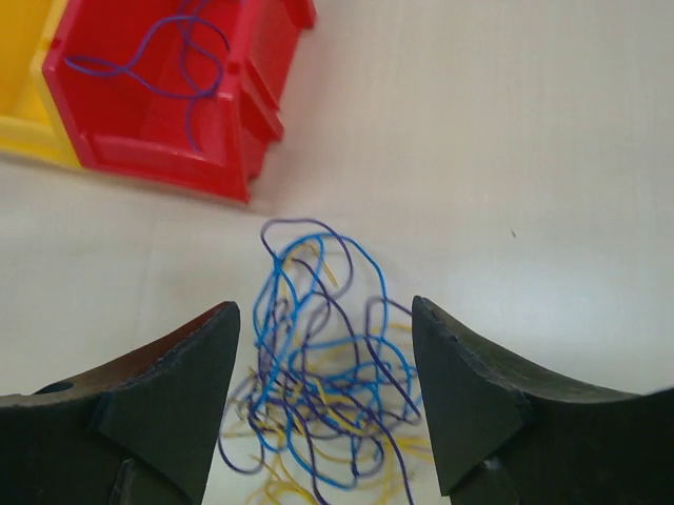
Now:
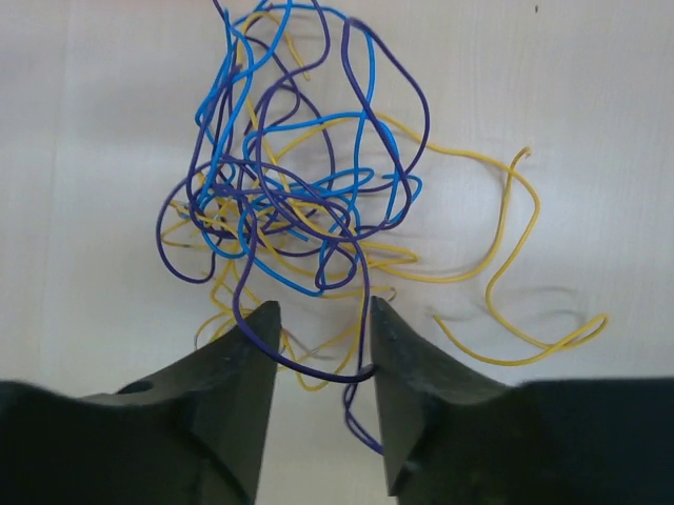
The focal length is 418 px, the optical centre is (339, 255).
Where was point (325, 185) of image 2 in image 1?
[351, 375]
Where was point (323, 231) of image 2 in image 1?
[352, 419]
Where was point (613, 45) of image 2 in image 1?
[580, 256]
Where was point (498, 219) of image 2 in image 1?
hidden
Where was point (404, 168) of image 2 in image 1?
hidden
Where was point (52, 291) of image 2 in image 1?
hidden
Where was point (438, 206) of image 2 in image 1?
hidden
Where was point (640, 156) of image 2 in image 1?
[617, 346]
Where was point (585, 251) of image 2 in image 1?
hidden
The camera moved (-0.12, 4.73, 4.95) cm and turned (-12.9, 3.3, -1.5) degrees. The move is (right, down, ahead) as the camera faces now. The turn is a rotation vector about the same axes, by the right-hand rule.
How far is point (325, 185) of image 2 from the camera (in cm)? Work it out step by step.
Match in image 1: (351, 375)
Lens distortion: small
Without the rotation = (351, 375) rotated by (12.9, -3.3, 1.5) degrees = (325, 278)
Parallax in y = 278 - 185 = 93 px
Pixels from centre = 278 - 255 = 23 px
Depth = (focal length · move down - pixels from centre · move ahead) / parallax = (418 · 4.73 - 23 · 4.95) / 93 = (1977.14 - 113.85) / 93 = 1863.29 / 93 = 20.0 cm
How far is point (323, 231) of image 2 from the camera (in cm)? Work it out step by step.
Match in image 1: (352, 419)
Lens distortion: small
Without the rotation = (352, 419) rotated by (12.9, -3.3, 1.5) degrees = (325, 318)
Parallax in y = 318 - 231 = 87 px
Pixels from centre = 318 - 255 = 63 px
Depth = (focal length · move down - pixels from centre · move ahead) / parallax = (418 · 4.73 - 63 · 4.95) / 87 = (1977.14 - 311.85) / 87 = 1665.29 / 87 = 19.1 cm
